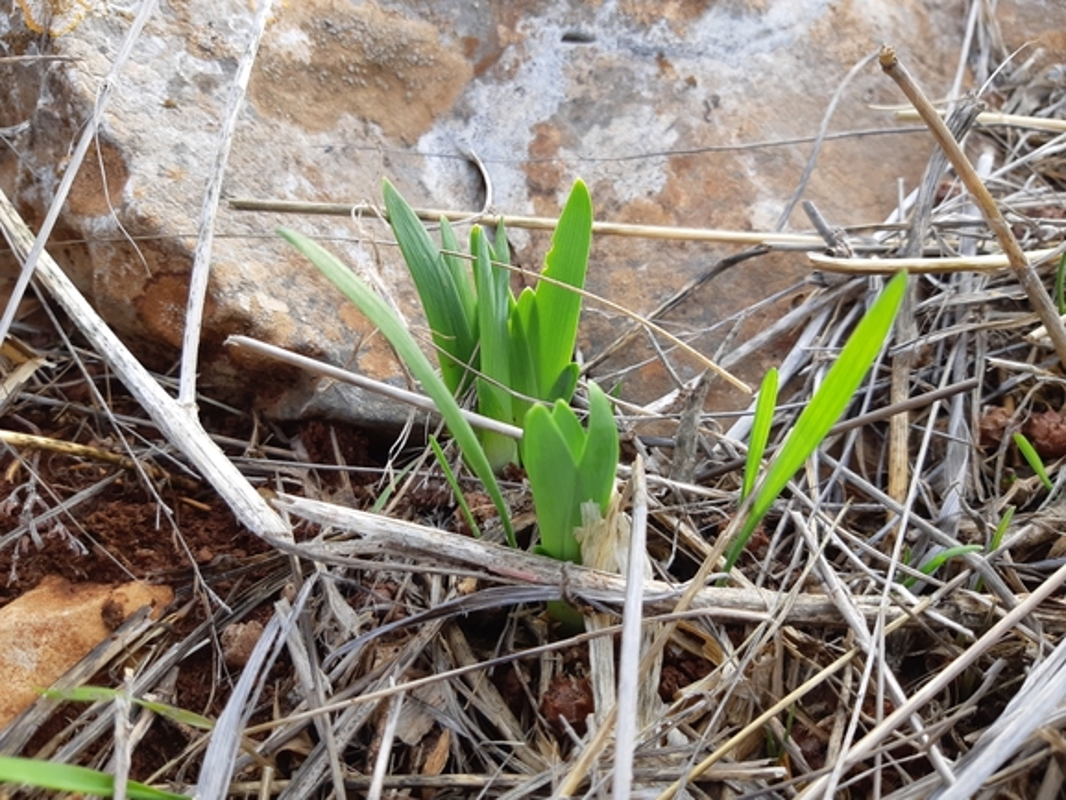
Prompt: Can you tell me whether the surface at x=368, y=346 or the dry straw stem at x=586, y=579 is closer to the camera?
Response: dry straw stem at x=586, y=579

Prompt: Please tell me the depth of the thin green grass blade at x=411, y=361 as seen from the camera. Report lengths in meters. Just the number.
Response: 0.311

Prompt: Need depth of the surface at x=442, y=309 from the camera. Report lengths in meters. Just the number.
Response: 0.363

